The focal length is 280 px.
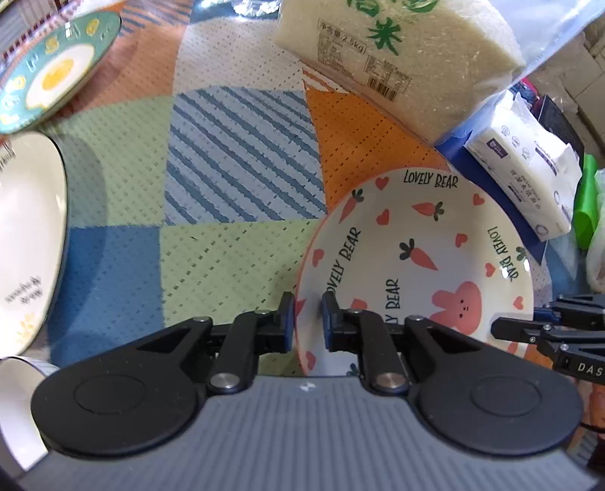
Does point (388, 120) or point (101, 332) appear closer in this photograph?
point (101, 332)

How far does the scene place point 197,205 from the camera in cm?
19.5

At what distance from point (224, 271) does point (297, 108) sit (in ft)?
0.486

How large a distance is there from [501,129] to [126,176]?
322mm

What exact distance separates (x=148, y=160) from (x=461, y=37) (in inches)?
9.65

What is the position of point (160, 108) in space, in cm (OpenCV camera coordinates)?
(-12.9, -11.1, 21.1)

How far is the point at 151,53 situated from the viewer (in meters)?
0.226

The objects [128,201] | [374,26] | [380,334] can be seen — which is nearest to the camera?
[380,334]

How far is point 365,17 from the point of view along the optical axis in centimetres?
14.8

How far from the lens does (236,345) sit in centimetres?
7.6

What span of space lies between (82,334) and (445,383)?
0.754ft

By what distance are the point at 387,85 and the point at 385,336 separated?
0.192 m

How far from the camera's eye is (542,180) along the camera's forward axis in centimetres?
19.1

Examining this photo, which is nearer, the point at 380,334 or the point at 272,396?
the point at 272,396

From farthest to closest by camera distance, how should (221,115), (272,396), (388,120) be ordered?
(388,120) → (221,115) → (272,396)

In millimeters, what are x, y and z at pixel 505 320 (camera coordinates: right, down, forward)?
(155, 68, 171)

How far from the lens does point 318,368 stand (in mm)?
149

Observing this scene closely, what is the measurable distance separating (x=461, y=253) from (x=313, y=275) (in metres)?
0.129

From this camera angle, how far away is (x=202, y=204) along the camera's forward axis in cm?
19.5

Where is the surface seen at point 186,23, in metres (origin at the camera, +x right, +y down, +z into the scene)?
(-0.142, -0.250, 0.244)

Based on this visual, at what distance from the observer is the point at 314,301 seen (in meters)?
0.160

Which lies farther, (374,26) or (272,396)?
(374,26)

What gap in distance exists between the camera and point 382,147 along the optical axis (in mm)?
230
